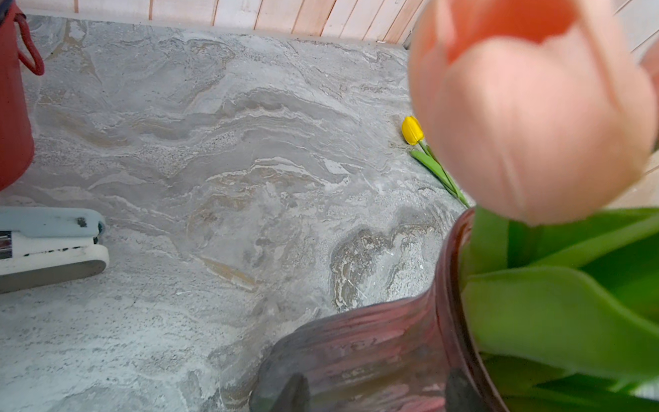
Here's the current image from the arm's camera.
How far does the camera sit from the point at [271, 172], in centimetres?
Somewhere near 37.5 cm.

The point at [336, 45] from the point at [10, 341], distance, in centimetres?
Around 51.4 cm.

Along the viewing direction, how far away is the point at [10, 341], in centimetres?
Roughly 22.9 cm.

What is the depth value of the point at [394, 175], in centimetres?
I'd estimate 47.2 cm.

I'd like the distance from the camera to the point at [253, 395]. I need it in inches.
Somewhere near 10.2 in.

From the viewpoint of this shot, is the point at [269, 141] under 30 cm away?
no

